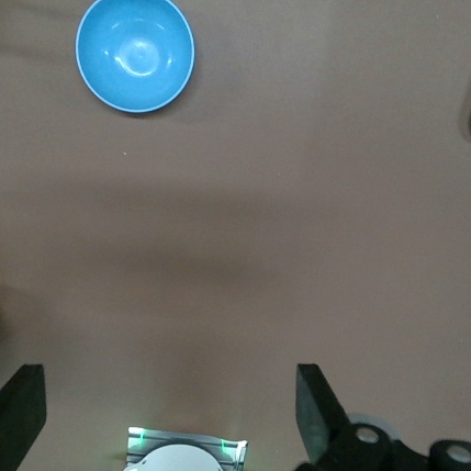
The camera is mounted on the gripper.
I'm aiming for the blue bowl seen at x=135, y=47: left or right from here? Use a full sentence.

In the photo, the blue bowl seen at x=135, y=47 is found to the left of the gripper.

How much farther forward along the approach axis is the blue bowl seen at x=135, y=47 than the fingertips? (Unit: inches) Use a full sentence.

Along the tool axis, the blue bowl seen at x=135, y=47 sits beyond the tool tip by 14.6 in.

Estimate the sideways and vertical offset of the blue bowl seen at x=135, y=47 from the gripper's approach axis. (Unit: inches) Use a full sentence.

To center the blue bowl seen at x=135, y=47 on the tool axis, the gripper moves 2.6 in left and 9.0 in up.

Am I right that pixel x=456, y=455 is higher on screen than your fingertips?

No.

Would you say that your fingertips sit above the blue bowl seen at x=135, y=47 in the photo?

No.

